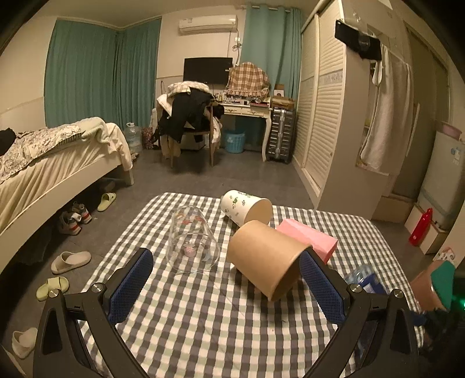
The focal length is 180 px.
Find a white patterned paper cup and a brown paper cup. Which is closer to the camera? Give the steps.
White patterned paper cup: at (246, 207), depth: about 29.6 cm
Brown paper cup: at (266, 259), depth: about 19.0 cm
Depths: 19.0 < 29.6
Closer: brown paper cup
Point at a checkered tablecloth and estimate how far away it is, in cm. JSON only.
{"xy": [203, 314], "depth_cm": 18.8}
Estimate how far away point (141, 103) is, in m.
2.63
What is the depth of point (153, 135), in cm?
178.0
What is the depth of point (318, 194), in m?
1.34
